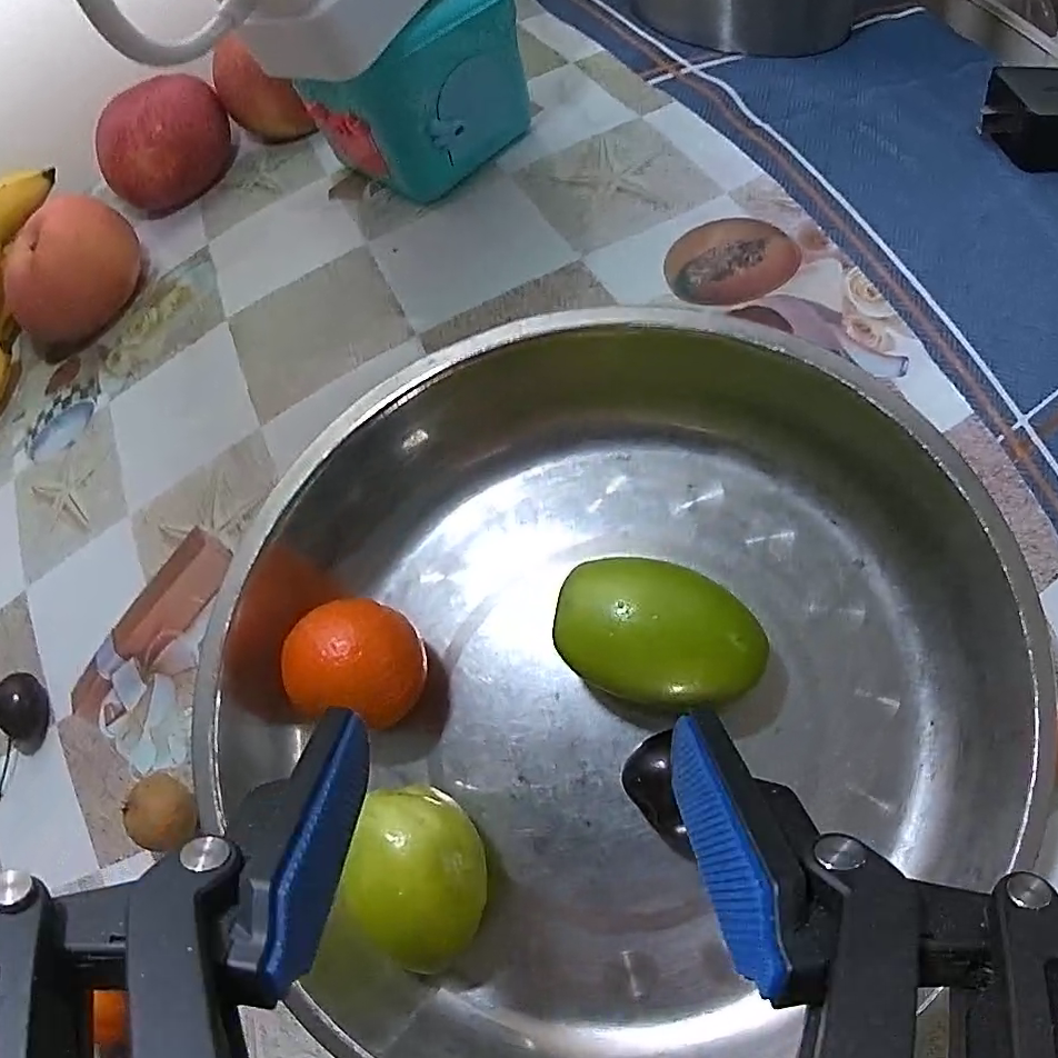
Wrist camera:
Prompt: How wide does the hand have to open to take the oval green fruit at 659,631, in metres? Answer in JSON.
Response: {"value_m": 0.038}

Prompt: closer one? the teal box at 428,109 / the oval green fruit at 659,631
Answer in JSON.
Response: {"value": "oval green fruit"}

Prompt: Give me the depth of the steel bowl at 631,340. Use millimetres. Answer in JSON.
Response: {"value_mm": 189}

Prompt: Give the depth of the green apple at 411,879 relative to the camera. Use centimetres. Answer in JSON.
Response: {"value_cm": 15.3}

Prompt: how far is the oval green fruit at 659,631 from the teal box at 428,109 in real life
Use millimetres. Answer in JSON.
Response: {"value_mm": 200}

